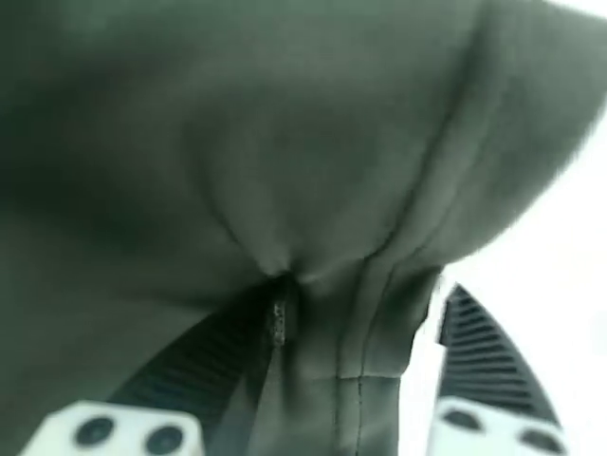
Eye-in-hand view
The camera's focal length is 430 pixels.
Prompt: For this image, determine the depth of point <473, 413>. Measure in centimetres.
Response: The camera is 7.6 centimetres from point <473, 413>.

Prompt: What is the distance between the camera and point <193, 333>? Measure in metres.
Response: Looks like 0.102 metres.

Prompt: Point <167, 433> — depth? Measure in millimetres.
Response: 72 millimetres from the camera.

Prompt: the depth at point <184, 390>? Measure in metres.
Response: It's about 0.085 metres away.

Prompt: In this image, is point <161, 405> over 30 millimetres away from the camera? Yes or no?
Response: yes

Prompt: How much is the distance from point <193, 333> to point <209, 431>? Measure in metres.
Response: Looks like 0.029 metres.

